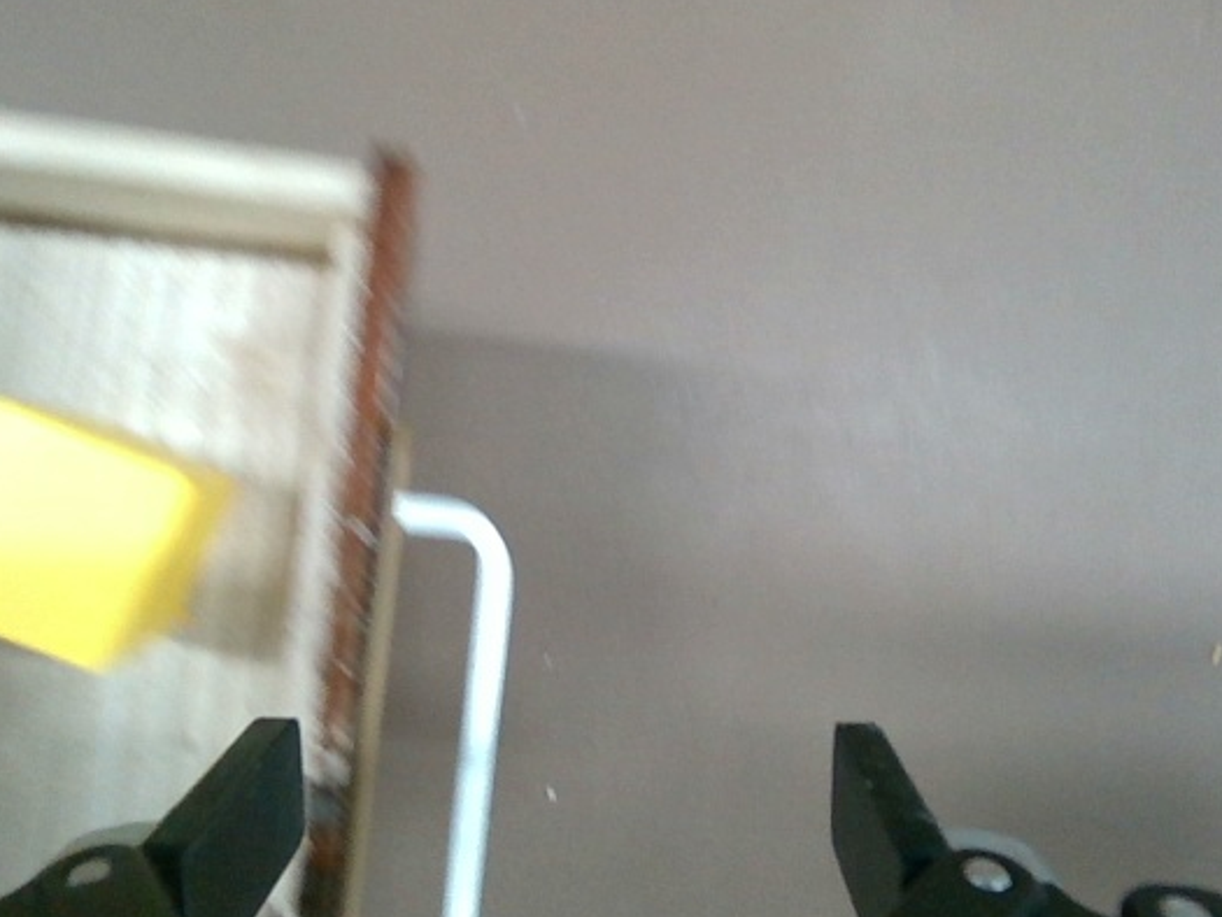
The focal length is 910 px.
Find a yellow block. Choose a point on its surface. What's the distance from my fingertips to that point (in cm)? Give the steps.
Where the fingertips would meet: at (567, 769), depth ≈ 16.4 cm
Yellow block: at (54, 536), depth ≈ 22.0 cm
Ahead = object depth - fingertip depth = 22.0 - 16.4 = 5.6 cm
Right of the fingertips ≈ -13.0 cm
Down from the fingertips ≈ -3.6 cm
Straight-line distance = sqrt(ahead^2 + right^2 + down^2) = sqrt(5.6^2 + (-13.0)^2 + (-3.6)^2) = 14.6 cm
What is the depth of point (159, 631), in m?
0.245
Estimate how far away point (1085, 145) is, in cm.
43.2
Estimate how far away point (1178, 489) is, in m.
0.427
